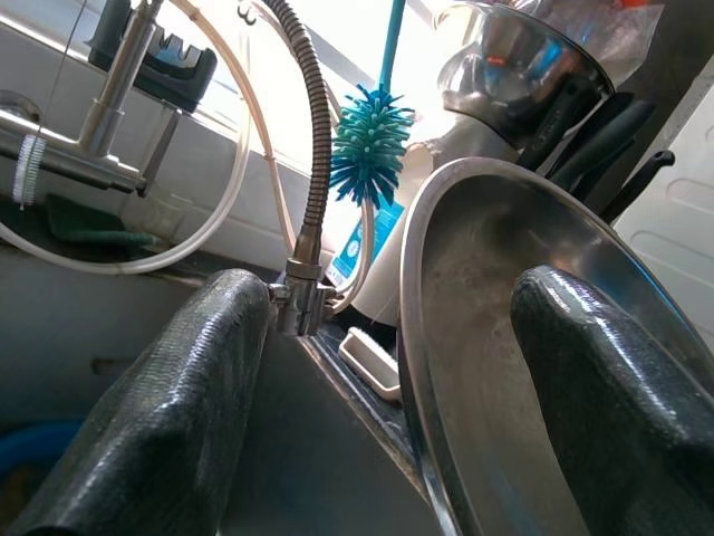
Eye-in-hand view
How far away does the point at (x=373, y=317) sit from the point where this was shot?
Around 47.3 cm
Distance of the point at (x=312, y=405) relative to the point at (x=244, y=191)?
Around 23.1 cm
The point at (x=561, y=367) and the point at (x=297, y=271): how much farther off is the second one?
Around 22.0 cm
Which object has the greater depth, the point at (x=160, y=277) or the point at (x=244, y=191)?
The point at (x=244, y=191)
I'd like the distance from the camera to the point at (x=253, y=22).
Around 37.3 cm
